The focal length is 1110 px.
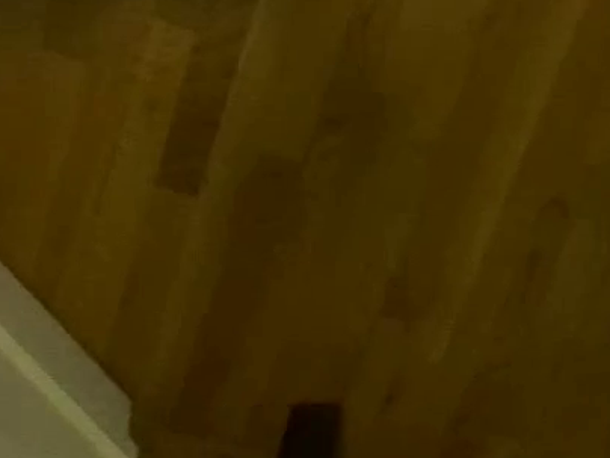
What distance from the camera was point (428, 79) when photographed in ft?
5.17

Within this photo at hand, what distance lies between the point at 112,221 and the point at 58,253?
0.09 metres

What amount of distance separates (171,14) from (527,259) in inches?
25.14

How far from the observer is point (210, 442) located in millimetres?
1755

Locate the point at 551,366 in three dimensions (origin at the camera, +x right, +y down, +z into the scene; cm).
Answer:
(40.4, 22.5, 177.2)

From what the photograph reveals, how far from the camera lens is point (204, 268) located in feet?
5.41

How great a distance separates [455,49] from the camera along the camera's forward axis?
1564mm

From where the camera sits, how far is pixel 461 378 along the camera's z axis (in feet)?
5.79

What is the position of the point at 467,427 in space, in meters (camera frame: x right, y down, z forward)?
(0.268, 0.327, 1.798)

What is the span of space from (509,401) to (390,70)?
0.59 m

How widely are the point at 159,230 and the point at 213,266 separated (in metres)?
0.10

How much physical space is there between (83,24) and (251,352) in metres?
0.53

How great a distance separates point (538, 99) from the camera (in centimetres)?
160.1

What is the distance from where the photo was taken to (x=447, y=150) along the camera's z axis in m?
1.62

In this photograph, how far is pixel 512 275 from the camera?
1704mm

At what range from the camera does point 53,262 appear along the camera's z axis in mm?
1618

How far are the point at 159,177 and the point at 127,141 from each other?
0.218ft

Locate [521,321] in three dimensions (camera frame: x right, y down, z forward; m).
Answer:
(0.346, 0.147, 1.735)
